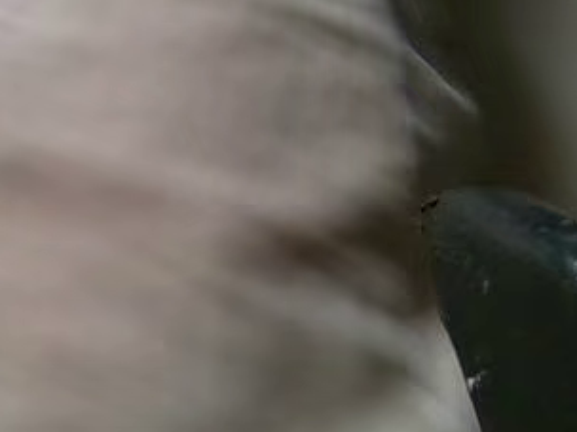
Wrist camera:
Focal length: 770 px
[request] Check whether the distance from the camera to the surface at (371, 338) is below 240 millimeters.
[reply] Yes.
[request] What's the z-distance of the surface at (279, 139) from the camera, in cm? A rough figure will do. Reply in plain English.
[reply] In camera coordinates, the surface at (279, 139) has a depth of 16 centimeters.
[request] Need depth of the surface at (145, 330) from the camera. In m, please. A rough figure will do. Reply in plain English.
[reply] The camera is separated from the surface at (145, 330) by 0.13 meters.
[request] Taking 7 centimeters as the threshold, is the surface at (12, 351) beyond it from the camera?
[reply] Yes.
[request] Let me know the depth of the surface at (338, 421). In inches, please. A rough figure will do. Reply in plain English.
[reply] In this image, the depth of the surface at (338, 421) is roughly 5 inches.
